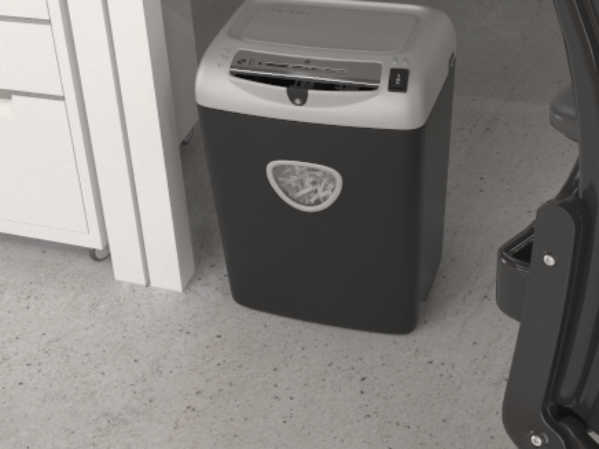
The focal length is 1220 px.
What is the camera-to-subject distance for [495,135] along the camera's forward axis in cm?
236

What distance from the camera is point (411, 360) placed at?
1863 mm

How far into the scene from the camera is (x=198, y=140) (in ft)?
7.87

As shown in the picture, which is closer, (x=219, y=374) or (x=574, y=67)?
(x=574, y=67)

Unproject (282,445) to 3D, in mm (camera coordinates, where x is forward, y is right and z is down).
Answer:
(1734, -26, 307)

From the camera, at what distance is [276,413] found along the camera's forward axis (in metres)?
1.78

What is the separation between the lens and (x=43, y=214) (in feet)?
6.62

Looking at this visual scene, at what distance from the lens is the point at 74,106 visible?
1858mm

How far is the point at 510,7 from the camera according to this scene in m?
2.79

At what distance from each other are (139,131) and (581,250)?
0.93 m

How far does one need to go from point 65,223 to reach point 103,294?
14 cm

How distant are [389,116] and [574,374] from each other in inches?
24.4

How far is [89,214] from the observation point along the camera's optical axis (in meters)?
1.98

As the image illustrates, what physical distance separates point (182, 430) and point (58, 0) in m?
0.65

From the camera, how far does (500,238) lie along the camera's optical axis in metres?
2.09

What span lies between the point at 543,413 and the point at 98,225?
1042 mm

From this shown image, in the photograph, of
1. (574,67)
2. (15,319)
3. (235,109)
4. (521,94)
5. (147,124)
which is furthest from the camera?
(521,94)

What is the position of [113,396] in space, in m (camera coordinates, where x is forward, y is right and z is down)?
(1.83, -0.28, 0.26)

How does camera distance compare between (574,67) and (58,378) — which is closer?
(574,67)

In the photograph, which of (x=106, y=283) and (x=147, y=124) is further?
(x=106, y=283)

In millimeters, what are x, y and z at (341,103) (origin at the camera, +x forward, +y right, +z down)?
(1662, 56, -164)

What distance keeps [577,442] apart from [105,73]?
3.16 ft

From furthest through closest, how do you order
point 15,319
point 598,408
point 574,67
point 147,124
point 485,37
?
1. point 485,37
2. point 15,319
3. point 147,124
4. point 598,408
5. point 574,67
